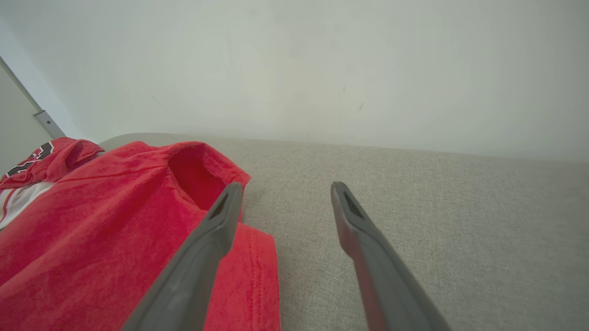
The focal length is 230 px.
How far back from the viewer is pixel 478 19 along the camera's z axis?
0.936 feet

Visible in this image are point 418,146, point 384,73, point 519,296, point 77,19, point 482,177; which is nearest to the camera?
point 519,296

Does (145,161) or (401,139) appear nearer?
(145,161)

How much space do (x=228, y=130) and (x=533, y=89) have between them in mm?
572

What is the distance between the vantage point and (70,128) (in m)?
0.868

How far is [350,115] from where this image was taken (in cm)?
43.2

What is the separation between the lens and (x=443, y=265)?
6.26 inches

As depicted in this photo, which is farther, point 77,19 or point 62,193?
point 77,19

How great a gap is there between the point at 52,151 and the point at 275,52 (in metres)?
0.409

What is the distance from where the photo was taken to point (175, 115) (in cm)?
61.4

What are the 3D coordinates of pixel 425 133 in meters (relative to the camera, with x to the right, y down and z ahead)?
(0.234, -0.055, 0.399)

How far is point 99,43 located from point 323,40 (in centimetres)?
59.5

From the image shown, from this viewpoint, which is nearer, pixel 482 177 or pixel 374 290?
pixel 374 290

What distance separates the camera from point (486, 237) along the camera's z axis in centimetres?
17.1

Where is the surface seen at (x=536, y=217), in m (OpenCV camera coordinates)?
(0.203, 0.044, 0.180)

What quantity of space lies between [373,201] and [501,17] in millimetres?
300

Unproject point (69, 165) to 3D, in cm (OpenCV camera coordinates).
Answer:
(-35.4, 0.1, 34.3)

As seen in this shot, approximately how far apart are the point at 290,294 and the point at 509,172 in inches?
9.98

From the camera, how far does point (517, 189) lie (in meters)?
0.208

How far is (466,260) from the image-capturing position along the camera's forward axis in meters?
0.160

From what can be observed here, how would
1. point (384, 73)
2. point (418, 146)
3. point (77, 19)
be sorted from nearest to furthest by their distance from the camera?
1. point (384, 73)
2. point (418, 146)
3. point (77, 19)

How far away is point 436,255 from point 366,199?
0.238 ft

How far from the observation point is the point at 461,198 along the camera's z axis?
0.678 feet
